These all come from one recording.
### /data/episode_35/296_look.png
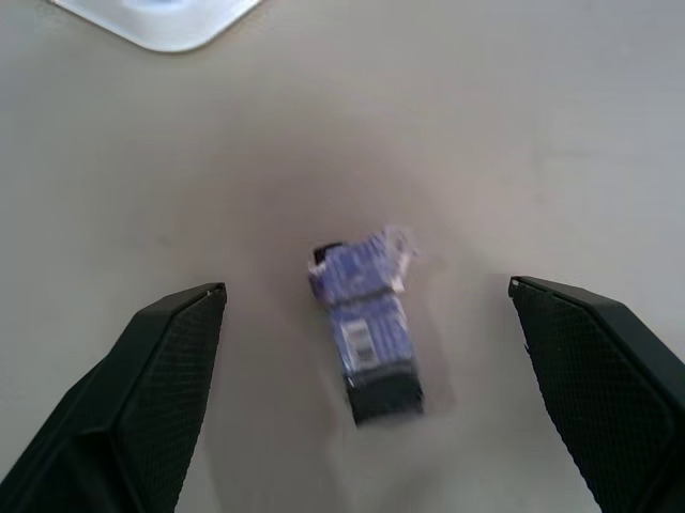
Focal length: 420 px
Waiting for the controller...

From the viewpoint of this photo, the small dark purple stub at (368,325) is 3.7 in away.
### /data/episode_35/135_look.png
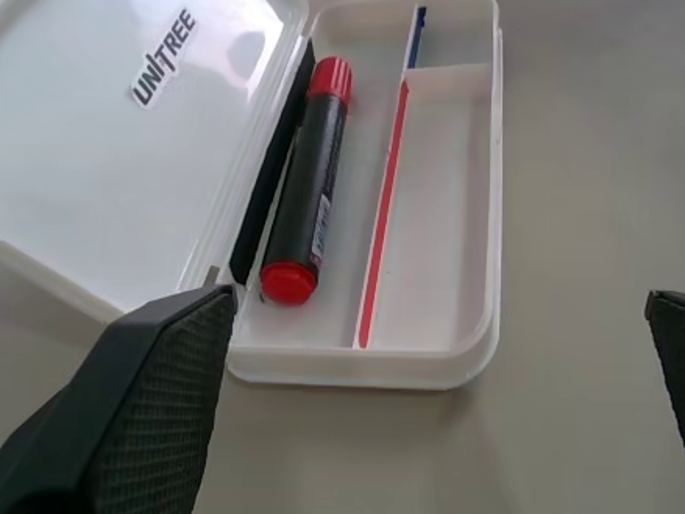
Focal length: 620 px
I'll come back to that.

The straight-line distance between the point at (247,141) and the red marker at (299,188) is 1.3 in.
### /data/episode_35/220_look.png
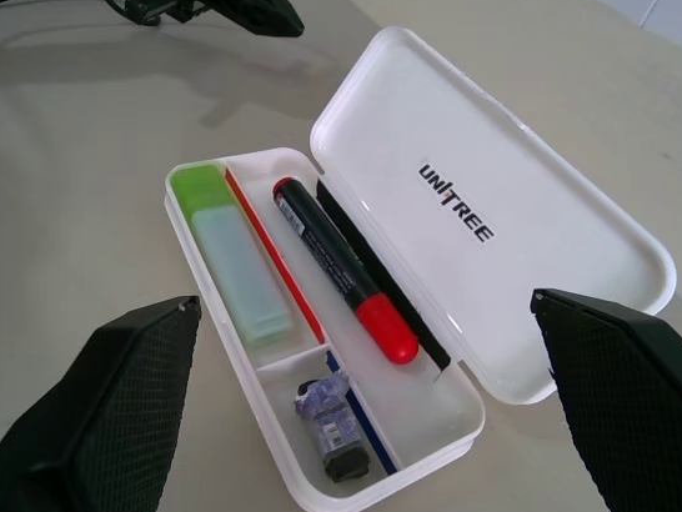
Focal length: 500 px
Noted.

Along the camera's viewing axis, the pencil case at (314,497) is 6.8 in out.
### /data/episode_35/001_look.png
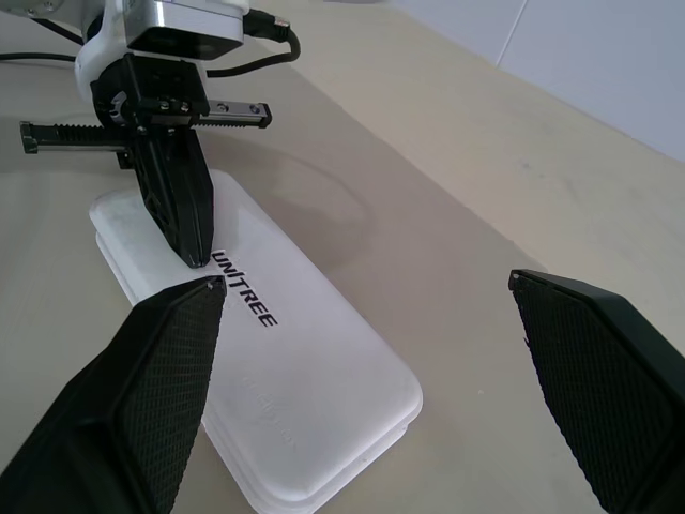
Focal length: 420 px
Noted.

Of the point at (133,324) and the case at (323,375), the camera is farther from the case at (323,375).
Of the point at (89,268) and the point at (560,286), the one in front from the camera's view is the point at (560,286).
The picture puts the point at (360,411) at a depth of 6.7 in.
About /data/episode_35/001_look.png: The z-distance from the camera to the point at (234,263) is 8.5 in.
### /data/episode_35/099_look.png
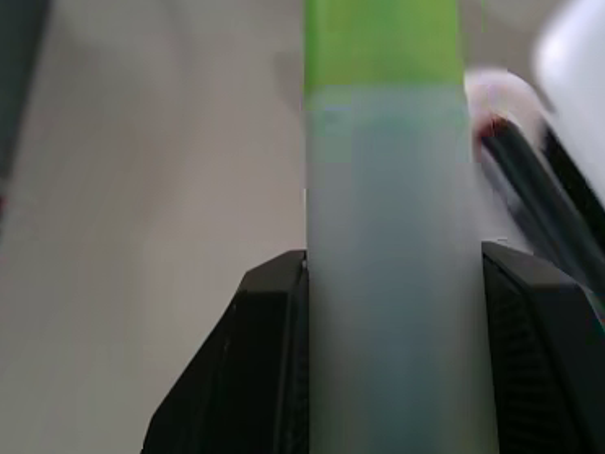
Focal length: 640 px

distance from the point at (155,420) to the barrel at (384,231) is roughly 1.5 in
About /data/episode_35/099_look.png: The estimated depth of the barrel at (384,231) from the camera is 3.3 in.
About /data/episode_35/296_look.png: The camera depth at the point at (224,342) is 4.1 in.
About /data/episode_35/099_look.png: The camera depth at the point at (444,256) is 3.3 in.
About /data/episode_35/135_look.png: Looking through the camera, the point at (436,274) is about 8.3 in away.
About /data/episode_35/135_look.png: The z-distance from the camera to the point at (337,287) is 8.6 in.
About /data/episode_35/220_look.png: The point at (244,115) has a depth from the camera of 13.2 in.
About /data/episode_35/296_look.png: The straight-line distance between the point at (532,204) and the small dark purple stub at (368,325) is 2.5 in.
